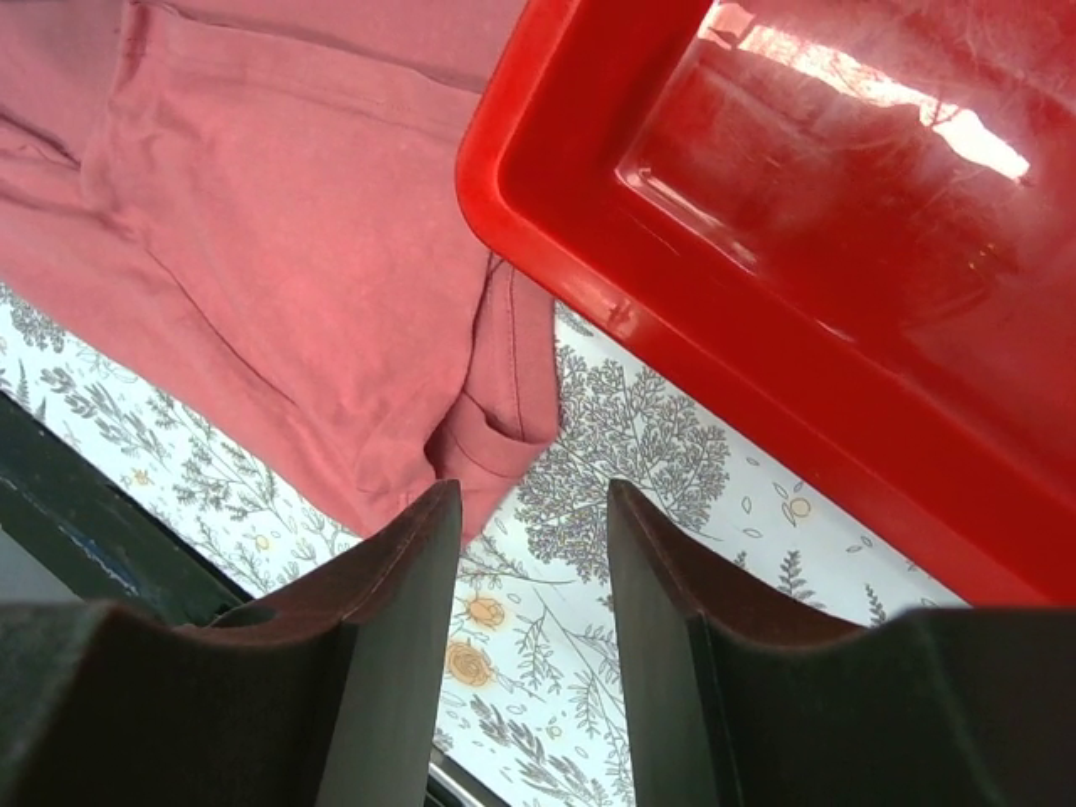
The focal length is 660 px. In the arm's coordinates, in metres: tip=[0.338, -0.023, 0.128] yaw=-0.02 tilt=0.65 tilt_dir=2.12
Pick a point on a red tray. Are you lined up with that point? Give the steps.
Red tray: at (809, 202)
Where the gripper would land if it went straight down: (653, 367)
Offset right in the image: about 0.049 m
Offset up in the image: about 0.062 m
Image right, in the arm's axes = (cos(yaw), sin(yaw)) = (cos(-0.02), sin(-0.02)) = (1.000, -0.020)
Image up, in the arm's axes = (-sin(yaw), cos(yaw)) = (0.020, 1.000)
Move = offset right * image right + offset up * image up = 0.049 * (1.000, -0.020) + 0.062 * (0.020, 1.000) = (0.050, 0.061) m
Target = tip + move = (0.338, -0.023) + (0.050, 0.061) = (0.388, 0.038) m
Distance to move = sqrt(0.050^2 + 0.061^2) = 0.079 m
Lined up (within 0.02 m)? 0.079 >= 0.02, so no
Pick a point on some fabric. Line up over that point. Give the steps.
Fabric: at (229, 209)
Where the gripper would land if it went straight down: (653, 367)
Offset right in the image: about -0.201 m
Offset up in the image: about 0.056 m
Image right, in the arm's axes = (cos(yaw), sin(yaw)) = (cos(-0.02), sin(-0.02)) = (1.000, -0.020)
Image up, in the arm's axes = (-sin(yaw), cos(yaw)) = (0.020, 1.000)
Move = offset right * image right + offset up * image up = -0.201 * (1.000, -0.020) + 0.056 * (0.020, 1.000) = (-0.200, 0.060) m
Target = tip + move = (0.338, -0.023) + (-0.200, 0.060) = (0.138, 0.037) m
Distance to move = sqrt((-0.200)^2 + 0.060^2) = 0.209 m
Lined up before the move (within 0.02 m)? 0.209 >= 0.02, so no
